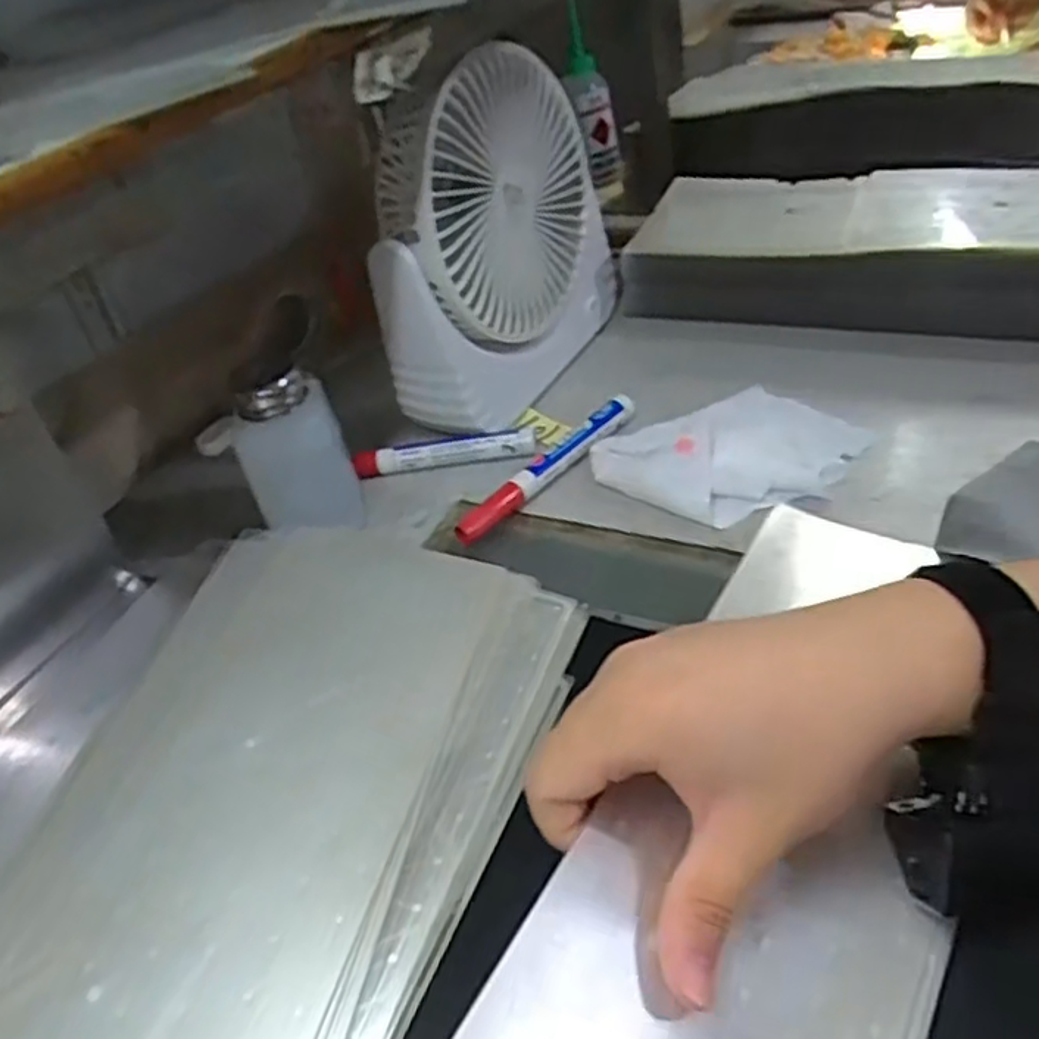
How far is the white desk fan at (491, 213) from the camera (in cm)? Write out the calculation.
Opposite edges: (448, 71), (525, 411)
Actual span parallel to the image plane ≈ 21.5 cm
Span in the image = √((525 - 448)² + (411 - 71)²) = 349 px
Focal length ≈ 890 px
Distance = focal length × actual span / span in the image = 890 × 21.5 / 349 = 54.8 cm
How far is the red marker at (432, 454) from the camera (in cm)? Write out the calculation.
Opposite edges: (353, 465), (536, 441)
Actual span parallel to the image plane ≈ 11.2 cm
Span in the image = √((536 - 353)² + (465 - 441)²) = 185 px
Distance = focal length × actual span / span in the image = 890 × 11.2 / 185 = 53.9 cm
